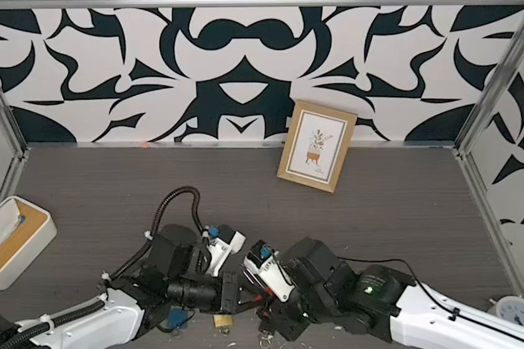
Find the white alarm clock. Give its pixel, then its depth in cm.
(519, 309), 92.4 cm
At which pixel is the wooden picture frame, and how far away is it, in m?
(318, 144), 1.116 m
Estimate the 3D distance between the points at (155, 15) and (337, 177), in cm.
55.4
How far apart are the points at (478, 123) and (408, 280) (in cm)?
82.5
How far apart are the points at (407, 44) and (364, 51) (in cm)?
9.5
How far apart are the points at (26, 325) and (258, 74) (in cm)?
83.1
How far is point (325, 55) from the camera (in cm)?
109.8
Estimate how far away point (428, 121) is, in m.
1.235
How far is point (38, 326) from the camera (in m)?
0.498
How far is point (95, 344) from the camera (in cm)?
56.7
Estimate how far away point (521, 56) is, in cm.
104.5
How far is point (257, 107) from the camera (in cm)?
117.3
